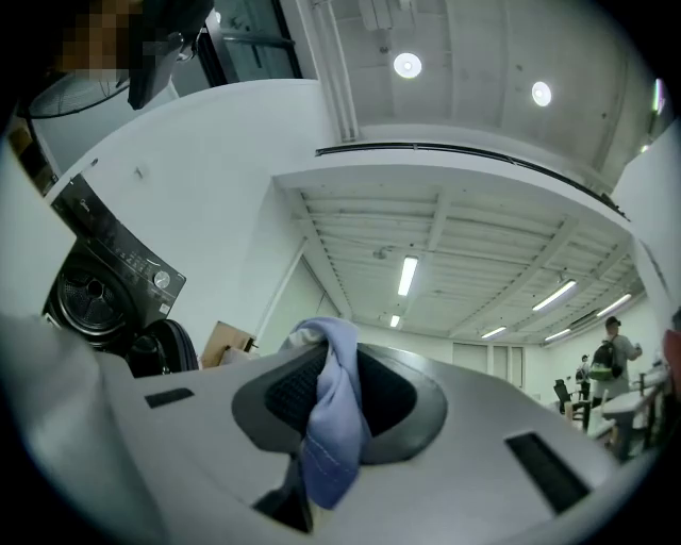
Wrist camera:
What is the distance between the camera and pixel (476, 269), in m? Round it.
Pixel (476, 269) sits about 2.4 m away.
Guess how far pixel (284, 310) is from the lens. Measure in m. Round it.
The depth is 2.7 m.
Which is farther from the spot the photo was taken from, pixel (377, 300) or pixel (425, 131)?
Pixel (377, 300).
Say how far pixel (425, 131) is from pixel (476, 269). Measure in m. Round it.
About 3.0 m apart.
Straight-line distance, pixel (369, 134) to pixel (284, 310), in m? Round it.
Roughly 4.1 m in a straight line.
